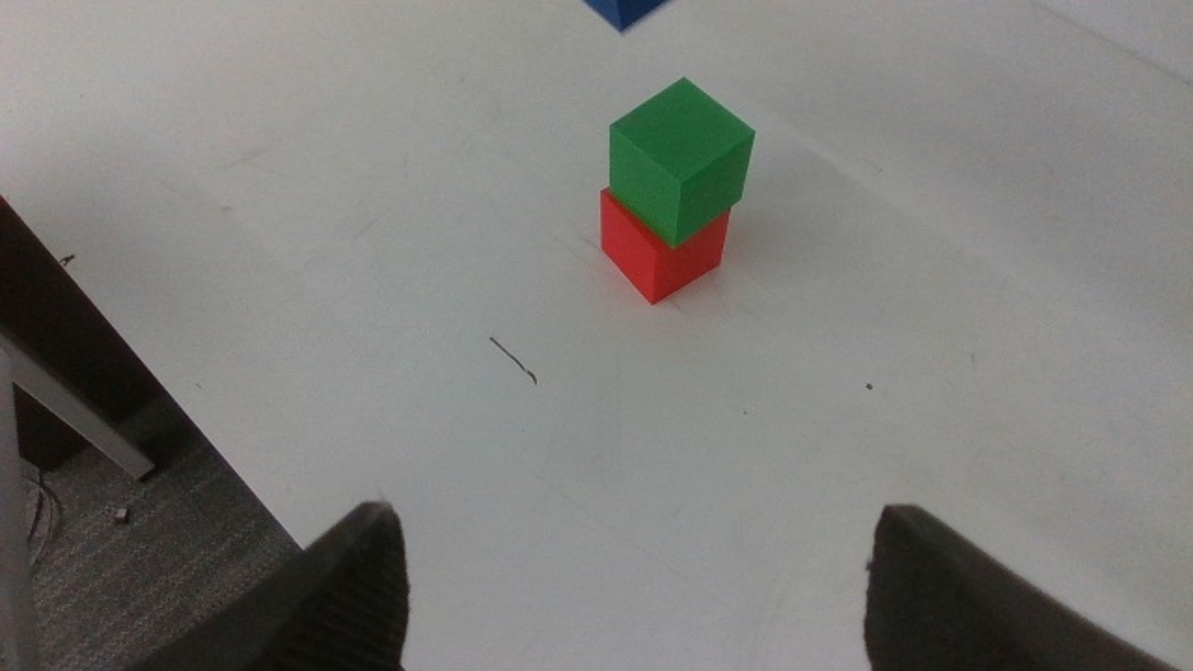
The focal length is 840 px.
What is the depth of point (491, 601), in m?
0.394
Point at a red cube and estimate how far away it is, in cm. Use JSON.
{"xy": [660, 267], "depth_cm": 44.6}
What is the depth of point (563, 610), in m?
0.391
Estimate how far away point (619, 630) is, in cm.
38.6
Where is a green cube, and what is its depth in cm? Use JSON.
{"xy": [681, 142], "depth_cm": 39.9}
